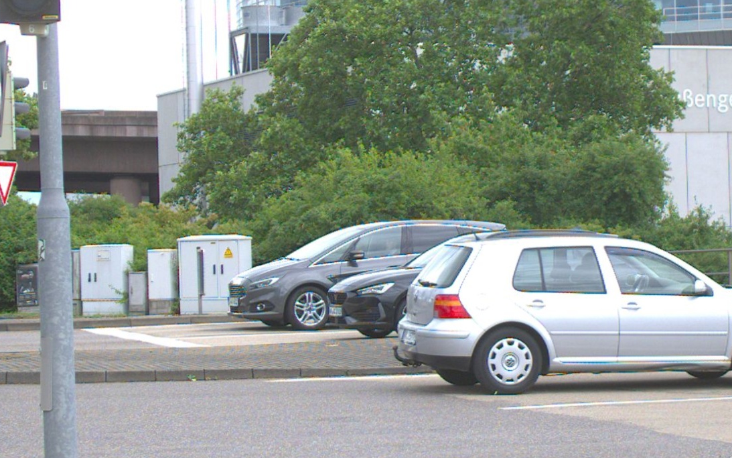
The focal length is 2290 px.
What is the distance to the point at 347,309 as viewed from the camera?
103ft

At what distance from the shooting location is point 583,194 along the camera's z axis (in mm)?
54167

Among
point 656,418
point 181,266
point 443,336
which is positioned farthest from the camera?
point 181,266

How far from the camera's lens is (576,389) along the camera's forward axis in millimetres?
21698

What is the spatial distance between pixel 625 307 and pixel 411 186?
3073cm

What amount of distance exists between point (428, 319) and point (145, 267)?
3169cm

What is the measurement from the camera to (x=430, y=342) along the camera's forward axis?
20.6m

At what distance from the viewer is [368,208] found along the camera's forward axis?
50.7m

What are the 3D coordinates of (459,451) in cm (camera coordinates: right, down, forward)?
(65, 154, 1599)

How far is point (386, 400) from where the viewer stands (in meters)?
20.6

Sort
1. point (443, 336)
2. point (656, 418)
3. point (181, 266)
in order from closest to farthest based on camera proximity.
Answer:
1. point (656, 418)
2. point (443, 336)
3. point (181, 266)

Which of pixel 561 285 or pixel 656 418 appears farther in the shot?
pixel 561 285

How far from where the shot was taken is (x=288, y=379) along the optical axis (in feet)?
77.4

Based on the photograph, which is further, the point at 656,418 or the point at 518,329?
the point at 518,329

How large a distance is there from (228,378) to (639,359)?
4.62 metres

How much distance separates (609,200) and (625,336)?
108 feet

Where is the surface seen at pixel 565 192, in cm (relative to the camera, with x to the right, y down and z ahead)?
(465, -85, 5364)

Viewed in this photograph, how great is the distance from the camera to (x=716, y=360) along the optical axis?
847 inches

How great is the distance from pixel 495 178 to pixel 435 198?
10.7ft

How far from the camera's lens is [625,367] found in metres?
20.9

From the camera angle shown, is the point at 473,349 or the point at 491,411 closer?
the point at 491,411

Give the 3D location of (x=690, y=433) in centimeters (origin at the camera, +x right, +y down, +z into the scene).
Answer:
(244, 153, 1727)

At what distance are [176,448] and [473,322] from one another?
4.85 meters
